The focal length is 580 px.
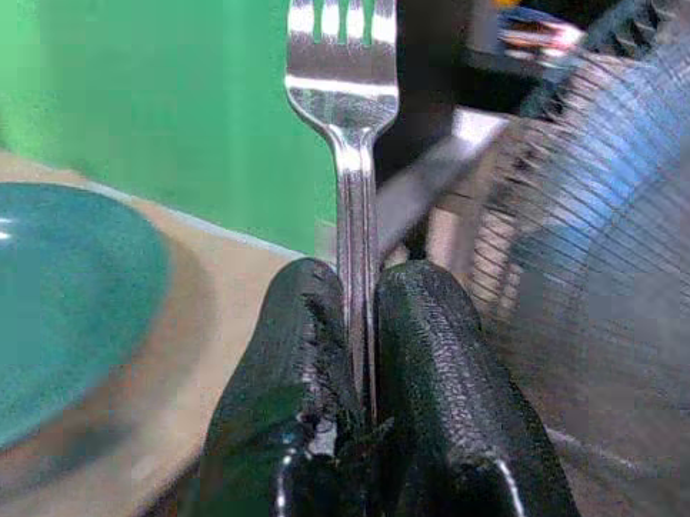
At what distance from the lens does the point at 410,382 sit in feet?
0.224

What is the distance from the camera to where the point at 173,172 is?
350 mm

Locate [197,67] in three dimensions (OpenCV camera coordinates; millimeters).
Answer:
(-81, -104, 310)

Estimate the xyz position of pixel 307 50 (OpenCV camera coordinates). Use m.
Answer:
(-0.008, -0.046, 0.126)

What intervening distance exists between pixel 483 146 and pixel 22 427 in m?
0.458

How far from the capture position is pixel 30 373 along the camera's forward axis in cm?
24.0

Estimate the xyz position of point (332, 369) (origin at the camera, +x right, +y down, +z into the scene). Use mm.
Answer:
(-2, 13, 66)

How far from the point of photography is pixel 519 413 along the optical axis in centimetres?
6.3

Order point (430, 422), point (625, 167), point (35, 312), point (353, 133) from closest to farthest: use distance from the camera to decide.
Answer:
point (430, 422)
point (353, 133)
point (625, 167)
point (35, 312)

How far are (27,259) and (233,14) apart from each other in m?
0.171

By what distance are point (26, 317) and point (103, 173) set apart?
5.66 inches

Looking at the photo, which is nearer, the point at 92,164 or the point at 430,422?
the point at 430,422

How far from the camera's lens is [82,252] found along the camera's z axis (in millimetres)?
304

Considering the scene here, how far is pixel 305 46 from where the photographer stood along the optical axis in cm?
12.6

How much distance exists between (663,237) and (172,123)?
26.7 centimetres

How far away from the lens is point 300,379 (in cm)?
6.3

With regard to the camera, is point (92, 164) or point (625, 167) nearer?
point (625, 167)

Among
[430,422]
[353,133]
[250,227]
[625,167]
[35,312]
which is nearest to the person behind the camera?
[430,422]

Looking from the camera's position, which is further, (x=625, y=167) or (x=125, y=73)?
(x=125, y=73)

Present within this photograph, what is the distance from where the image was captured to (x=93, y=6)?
0.330 meters

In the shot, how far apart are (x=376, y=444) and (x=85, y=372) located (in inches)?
7.26

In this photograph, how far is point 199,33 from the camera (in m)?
0.301
